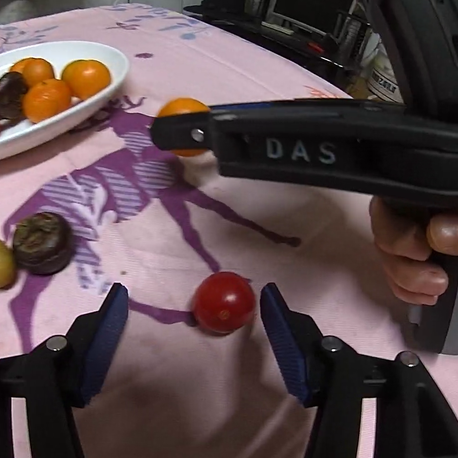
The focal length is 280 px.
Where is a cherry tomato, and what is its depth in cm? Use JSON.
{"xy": [224, 302], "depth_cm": 11.7}
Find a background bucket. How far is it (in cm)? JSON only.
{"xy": [384, 75], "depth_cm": 91.3}
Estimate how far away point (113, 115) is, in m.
0.236
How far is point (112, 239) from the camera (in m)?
0.161
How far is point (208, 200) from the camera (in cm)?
18.8
